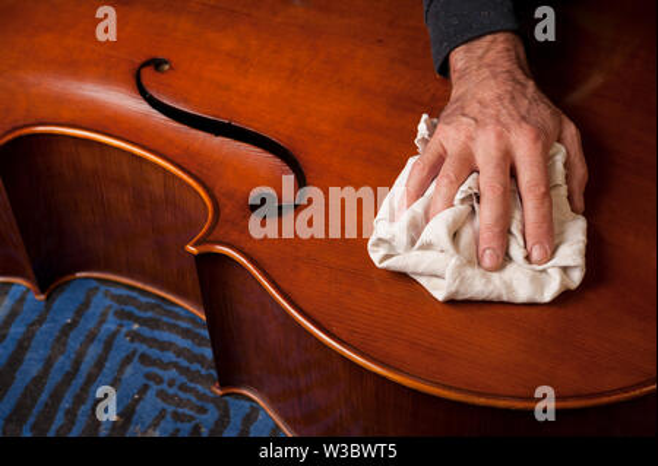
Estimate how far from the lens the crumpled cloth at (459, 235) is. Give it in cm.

88.8

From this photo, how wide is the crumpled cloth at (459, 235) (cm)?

19.0

